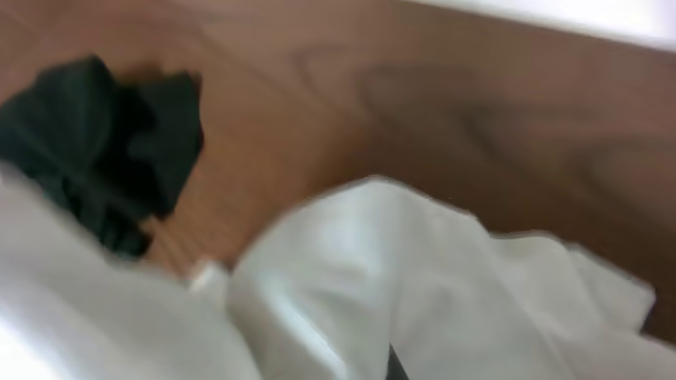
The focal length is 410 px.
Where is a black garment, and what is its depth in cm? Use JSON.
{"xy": [102, 137], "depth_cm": 40.1}
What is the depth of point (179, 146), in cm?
42.2
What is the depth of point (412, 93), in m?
0.358
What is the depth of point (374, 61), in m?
0.388
